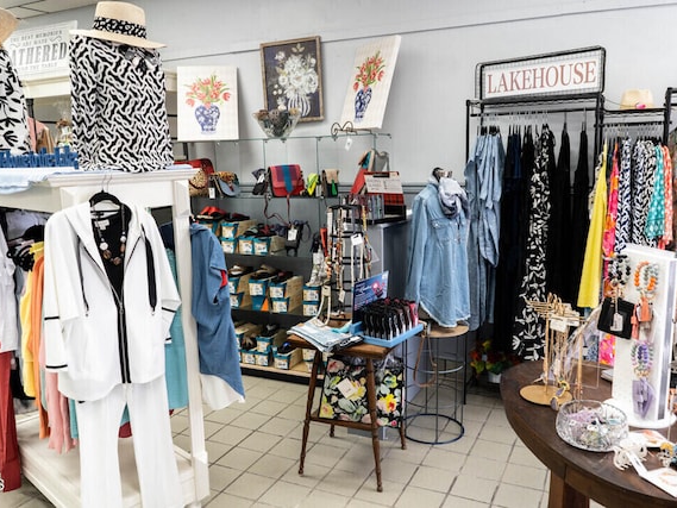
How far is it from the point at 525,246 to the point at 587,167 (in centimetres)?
63

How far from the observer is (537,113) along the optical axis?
4057 mm

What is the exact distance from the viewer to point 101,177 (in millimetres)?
2388

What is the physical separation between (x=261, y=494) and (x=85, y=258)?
154 cm

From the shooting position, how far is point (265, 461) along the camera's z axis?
11.0 feet

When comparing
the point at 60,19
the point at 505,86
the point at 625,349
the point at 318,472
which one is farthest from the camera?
the point at 60,19

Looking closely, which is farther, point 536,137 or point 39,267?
point 536,137

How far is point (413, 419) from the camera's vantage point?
3.84 meters

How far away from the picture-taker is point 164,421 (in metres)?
2.57

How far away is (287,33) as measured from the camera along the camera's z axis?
4.88 m

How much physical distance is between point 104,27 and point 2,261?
1.19 metres

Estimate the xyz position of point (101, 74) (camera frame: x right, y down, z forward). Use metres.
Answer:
(-0.98, -0.74, 2.39)

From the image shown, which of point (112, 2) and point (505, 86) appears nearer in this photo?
point (112, 2)

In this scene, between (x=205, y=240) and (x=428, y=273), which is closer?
(x=205, y=240)

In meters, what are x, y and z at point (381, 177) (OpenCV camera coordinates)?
(0.27, -0.48, 3.62)

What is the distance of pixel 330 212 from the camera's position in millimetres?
3385

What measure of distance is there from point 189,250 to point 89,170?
564 mm

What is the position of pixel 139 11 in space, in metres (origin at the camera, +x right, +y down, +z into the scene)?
(-0.86, -1.05, 2.50)

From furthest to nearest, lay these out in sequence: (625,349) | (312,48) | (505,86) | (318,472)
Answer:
(312,48) > (505,86) > (318,472) > (625,349)

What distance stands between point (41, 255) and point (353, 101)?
2762 millimetres

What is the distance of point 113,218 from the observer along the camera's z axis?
2.38 m

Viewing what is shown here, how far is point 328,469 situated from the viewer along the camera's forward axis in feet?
10.7

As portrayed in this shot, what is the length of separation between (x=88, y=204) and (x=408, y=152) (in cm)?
277
